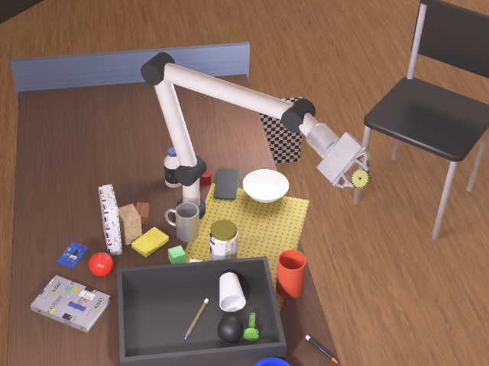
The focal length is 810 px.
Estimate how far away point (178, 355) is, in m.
1.938
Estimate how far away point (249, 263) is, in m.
2.183
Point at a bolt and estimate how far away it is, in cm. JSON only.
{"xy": [251, 330], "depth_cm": 204.3}
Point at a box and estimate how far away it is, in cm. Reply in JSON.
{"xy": [110, 219], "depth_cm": 219.1}
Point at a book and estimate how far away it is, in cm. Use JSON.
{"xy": [71, 303], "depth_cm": 212.0}
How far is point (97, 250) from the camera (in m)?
2.295
